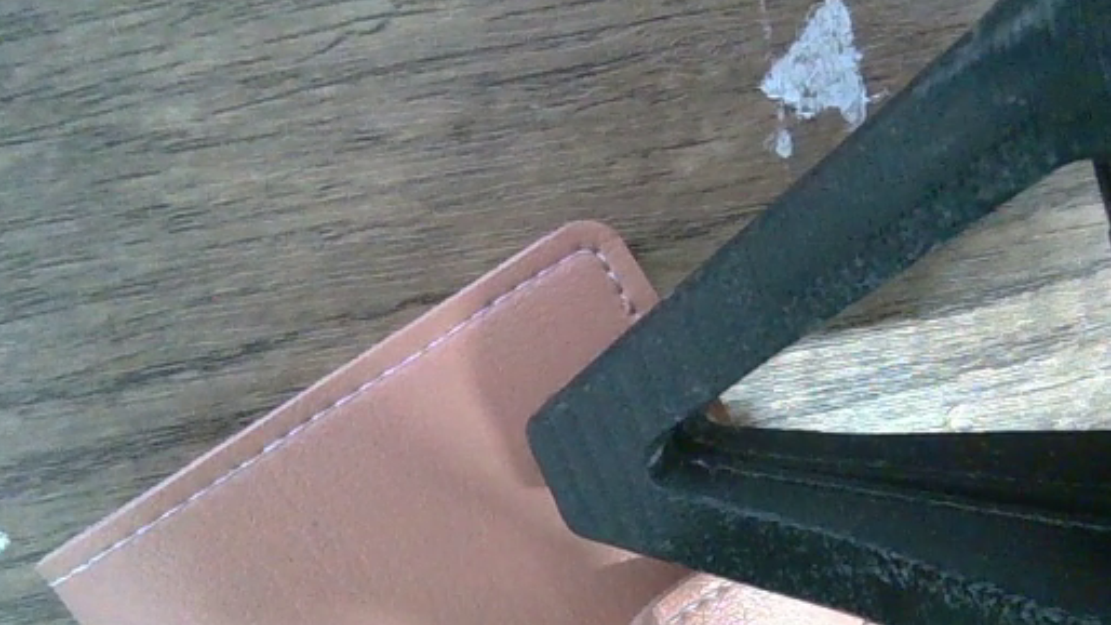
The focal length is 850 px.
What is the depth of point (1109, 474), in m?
0.081
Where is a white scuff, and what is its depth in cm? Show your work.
Position in the image: (815, 78)
Endpoints: (796, 39), (865, 90)
Apparent span = √((865 - 796)² + (90 - 39)²) = 86 px
Actual span ≈ 1.2 cm
Depth = focal length · actual span / apparent span = 850 · 1.2 / 86 = 11.9 cm
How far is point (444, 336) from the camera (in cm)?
9.6
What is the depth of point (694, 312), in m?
0.072
